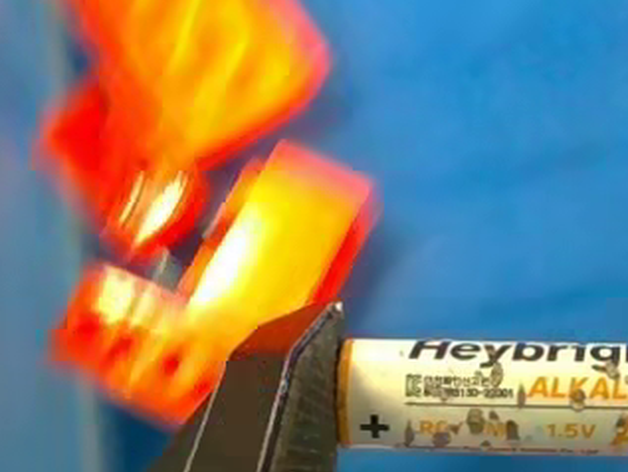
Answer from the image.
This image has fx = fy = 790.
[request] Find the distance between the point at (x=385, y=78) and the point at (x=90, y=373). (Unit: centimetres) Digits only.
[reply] 7.7
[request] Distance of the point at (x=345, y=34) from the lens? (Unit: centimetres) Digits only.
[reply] 15.7
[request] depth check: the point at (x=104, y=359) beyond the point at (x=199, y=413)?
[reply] Yes
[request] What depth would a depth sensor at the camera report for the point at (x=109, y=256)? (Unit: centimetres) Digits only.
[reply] 13.5
